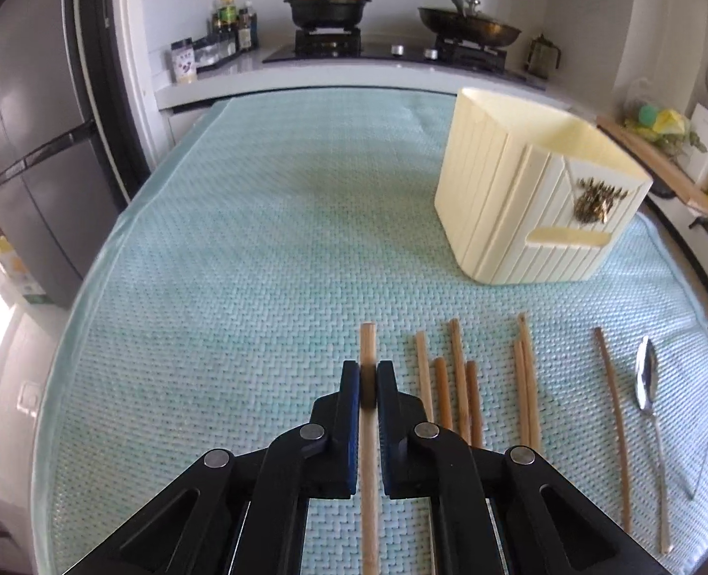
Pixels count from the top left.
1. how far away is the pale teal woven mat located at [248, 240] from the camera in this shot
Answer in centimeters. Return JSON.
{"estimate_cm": 26.9}
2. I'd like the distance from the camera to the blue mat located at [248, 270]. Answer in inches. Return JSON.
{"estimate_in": 9.6}
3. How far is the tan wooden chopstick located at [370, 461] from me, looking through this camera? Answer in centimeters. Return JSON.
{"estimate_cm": 11.0}
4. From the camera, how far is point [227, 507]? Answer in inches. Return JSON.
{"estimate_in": 2.0}
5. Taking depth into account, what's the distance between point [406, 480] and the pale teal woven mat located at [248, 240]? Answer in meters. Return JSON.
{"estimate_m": 0.250}
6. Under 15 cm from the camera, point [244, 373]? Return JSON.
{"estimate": false}
